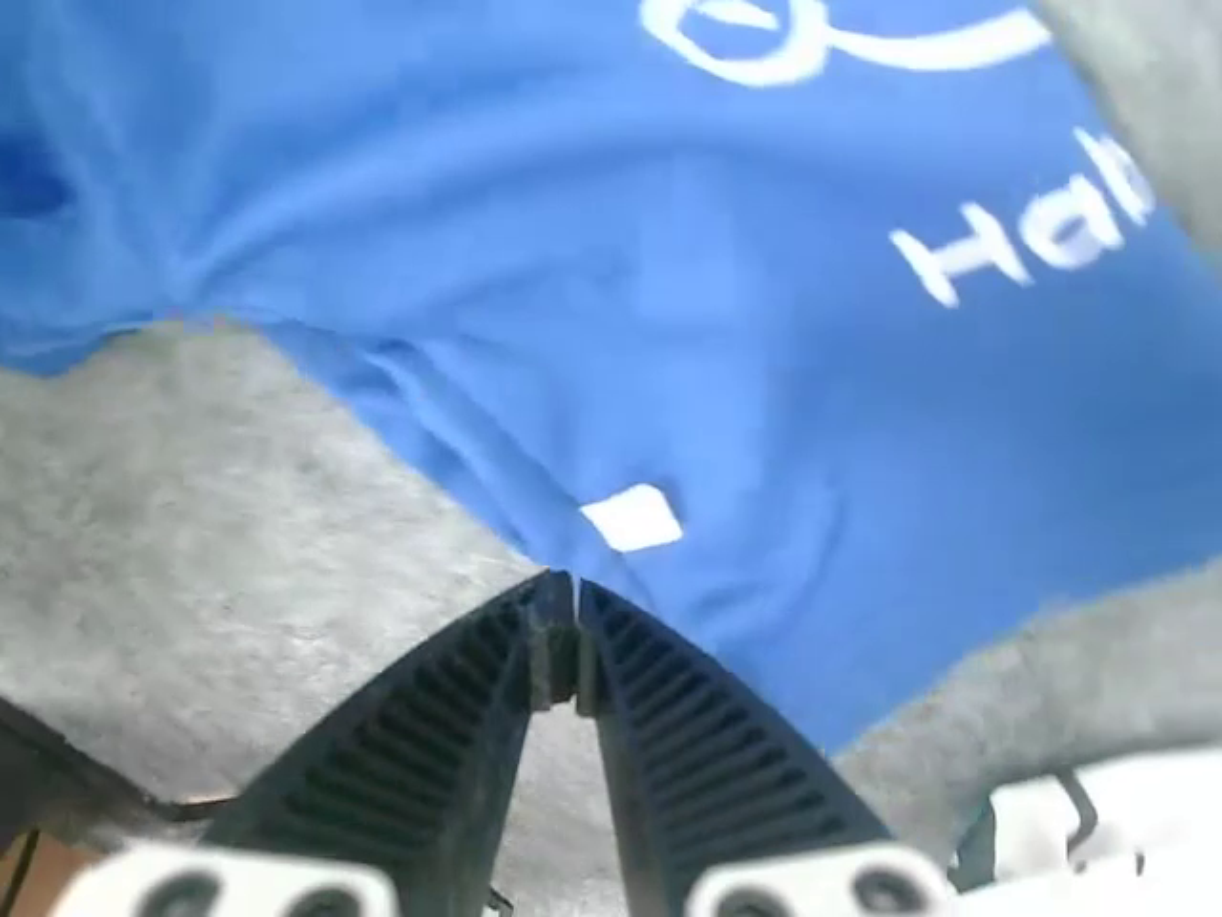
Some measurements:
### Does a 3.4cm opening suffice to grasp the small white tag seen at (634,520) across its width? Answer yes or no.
yes

